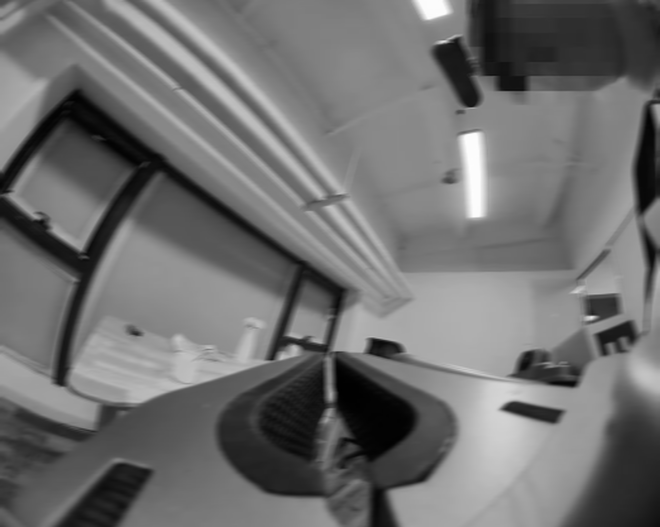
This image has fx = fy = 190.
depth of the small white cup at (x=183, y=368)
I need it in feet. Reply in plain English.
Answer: 1.6 feet.
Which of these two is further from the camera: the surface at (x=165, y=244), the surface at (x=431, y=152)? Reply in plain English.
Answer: The surface at (x=431, y=152) sits farther back.
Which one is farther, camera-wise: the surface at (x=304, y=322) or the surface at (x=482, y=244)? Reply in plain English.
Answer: The surface at (x=482, y=244) is deeper.
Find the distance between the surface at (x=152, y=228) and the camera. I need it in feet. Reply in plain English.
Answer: Around 3.2 feet.
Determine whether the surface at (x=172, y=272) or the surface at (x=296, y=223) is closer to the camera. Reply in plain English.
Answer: Going with the surface at (x=172, y=272).
